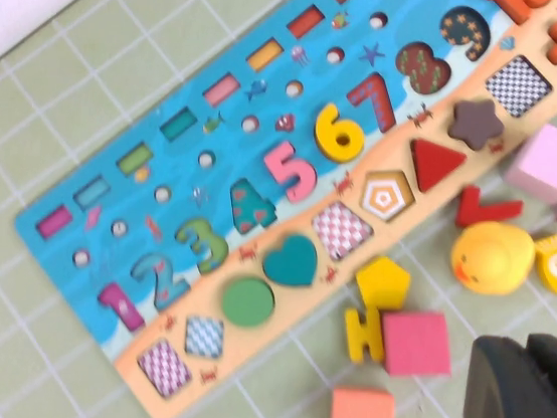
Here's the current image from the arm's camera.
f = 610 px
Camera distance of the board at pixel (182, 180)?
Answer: Roughly 442 millimetres from the viewpoint.
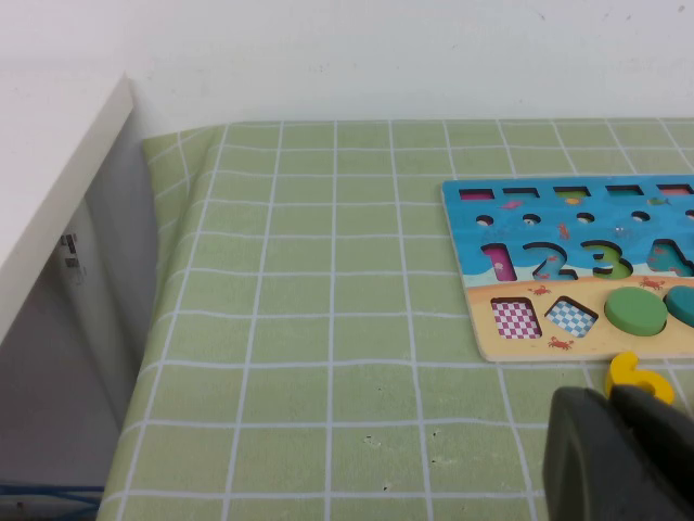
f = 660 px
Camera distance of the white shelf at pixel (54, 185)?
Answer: Roughly 462 millimetres from the viewpoint.
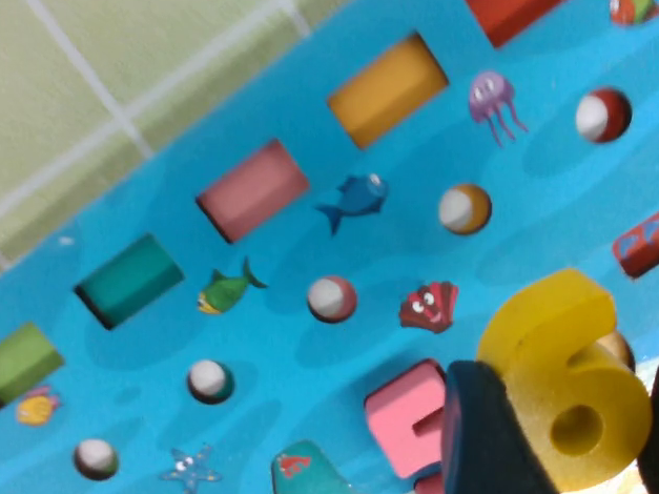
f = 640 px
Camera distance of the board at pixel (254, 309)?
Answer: Roughly 148 millimetres from the viewpoint.
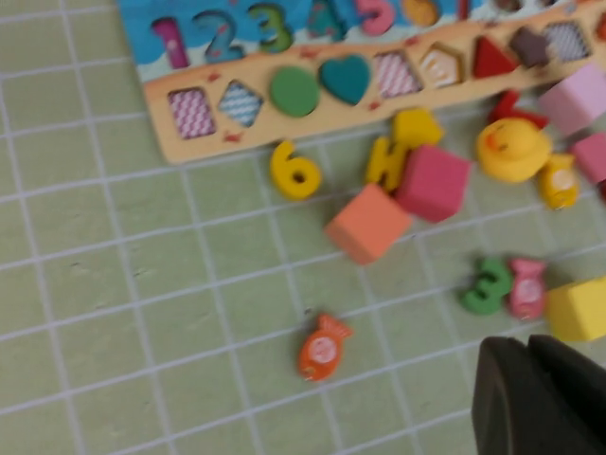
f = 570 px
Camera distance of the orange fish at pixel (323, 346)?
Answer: Roughly 358 millimetres from the viewpoint.
